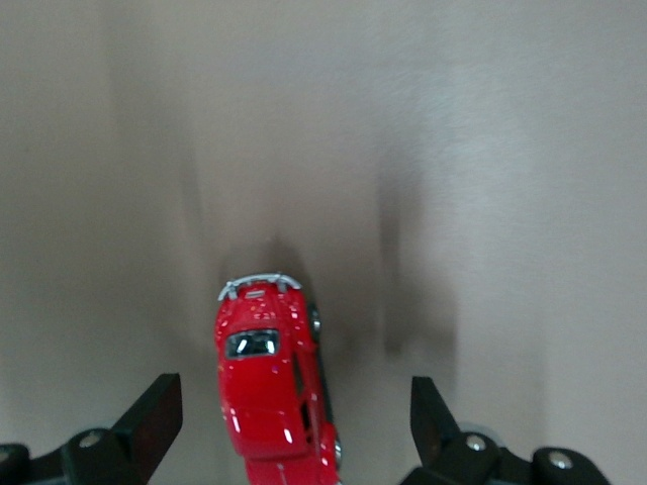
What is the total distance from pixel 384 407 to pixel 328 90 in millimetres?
154

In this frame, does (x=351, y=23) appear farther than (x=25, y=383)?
No

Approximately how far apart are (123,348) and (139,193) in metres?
0.08

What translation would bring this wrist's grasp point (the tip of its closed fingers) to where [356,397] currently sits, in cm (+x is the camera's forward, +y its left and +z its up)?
(3.2, -2.6, -1.7)

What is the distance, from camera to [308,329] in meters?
0.16

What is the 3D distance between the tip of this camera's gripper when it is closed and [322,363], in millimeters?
32

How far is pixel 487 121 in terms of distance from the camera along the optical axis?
16.6 centimetres

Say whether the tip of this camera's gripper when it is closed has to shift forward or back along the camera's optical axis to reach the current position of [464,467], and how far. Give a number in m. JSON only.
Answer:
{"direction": "back", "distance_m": 0.069}

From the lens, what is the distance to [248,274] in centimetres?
19.1

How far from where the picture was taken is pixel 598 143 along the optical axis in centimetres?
16.3

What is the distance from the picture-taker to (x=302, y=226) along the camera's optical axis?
184mm

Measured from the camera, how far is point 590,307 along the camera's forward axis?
0.573 feet

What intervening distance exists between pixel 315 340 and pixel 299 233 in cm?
5.0

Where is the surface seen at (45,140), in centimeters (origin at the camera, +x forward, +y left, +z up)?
(19.1, 13.8, 5.1)

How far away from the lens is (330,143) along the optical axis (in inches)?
6.91

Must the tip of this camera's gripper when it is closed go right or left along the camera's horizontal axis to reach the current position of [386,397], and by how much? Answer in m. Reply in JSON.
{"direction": "right", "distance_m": 0.041}

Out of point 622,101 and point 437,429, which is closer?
point 437,429

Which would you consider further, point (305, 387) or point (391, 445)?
point (391, 445)

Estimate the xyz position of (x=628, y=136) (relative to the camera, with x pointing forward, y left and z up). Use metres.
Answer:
(0.161, -0.125, 0.045)

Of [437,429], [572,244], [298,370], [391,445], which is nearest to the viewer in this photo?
[437,429]

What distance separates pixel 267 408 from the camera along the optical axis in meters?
0.14

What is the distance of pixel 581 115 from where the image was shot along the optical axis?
161 mm

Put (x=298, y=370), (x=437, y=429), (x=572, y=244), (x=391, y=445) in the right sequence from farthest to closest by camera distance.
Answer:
(x=391, y=445) → (x=572, y=244) → (x=298, y=370) → (x=437, y=429)

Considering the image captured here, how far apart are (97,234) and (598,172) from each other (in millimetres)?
235

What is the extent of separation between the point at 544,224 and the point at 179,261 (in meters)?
0.17

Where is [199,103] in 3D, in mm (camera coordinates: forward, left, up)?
(179, 58, 65)

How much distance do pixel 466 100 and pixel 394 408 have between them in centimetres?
14.8
